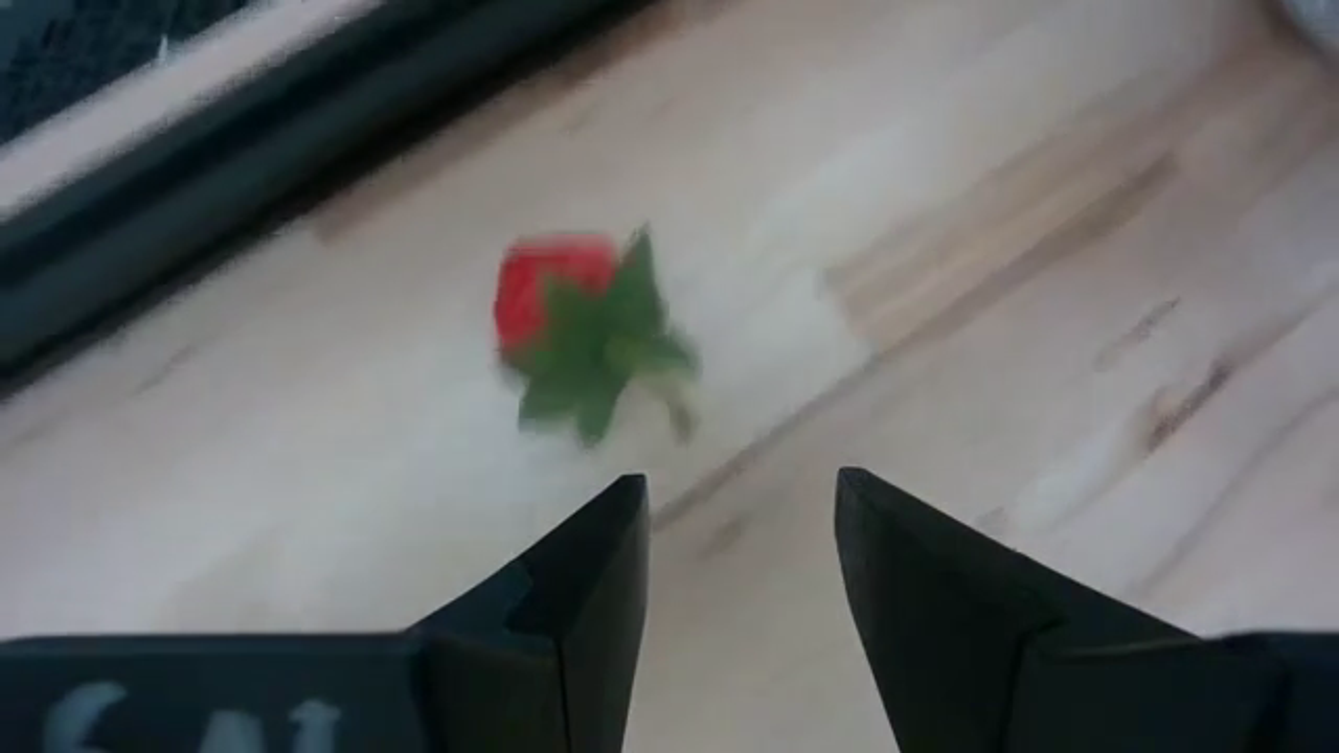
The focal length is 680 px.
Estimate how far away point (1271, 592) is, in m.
0.150
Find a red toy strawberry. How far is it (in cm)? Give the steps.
Location: (588, 341)
Edge pixels: (585, 234), (604, 436)
Apparent size = sqrt((604 - 585)**2 + (436 - 234)**2) = 203 px
True size ~ 4.4 cm
Distance from the camera = focal length * true size / apparent size = 680 * 4.4 / 203 = 14.7 cm
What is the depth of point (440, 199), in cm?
14.6
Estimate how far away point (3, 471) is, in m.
0.136
